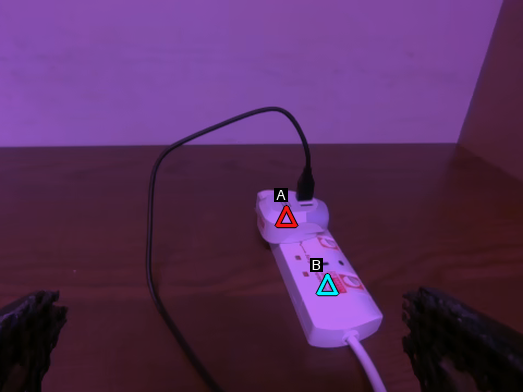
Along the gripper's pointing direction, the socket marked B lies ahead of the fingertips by seventeen centimetres.
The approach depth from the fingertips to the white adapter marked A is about twenty-three centimetres.
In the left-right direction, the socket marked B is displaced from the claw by nine centimetres to the right.
